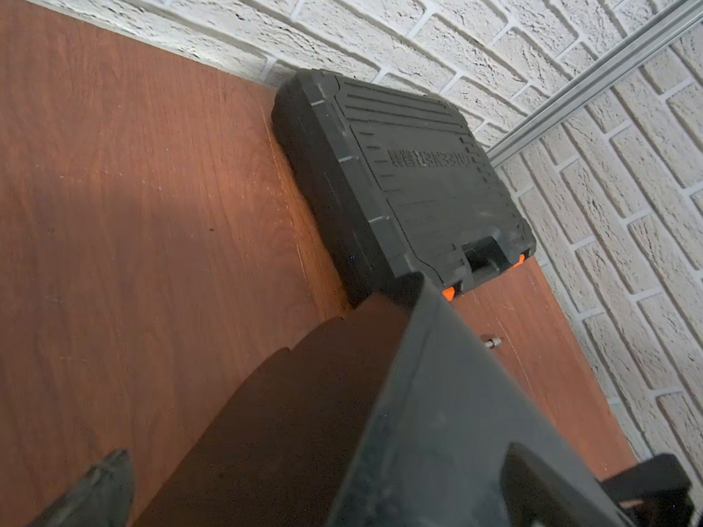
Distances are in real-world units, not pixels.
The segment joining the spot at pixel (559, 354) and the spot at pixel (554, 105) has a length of 0.448 m.
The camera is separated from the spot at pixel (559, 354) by 0.655 m.
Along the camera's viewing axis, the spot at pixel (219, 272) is 0.314 m out.
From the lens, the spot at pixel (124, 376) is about 0.238 m away.
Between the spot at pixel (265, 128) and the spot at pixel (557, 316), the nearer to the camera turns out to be the spot at pixel (265, 128).
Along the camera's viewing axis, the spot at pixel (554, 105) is 0.761 m out.
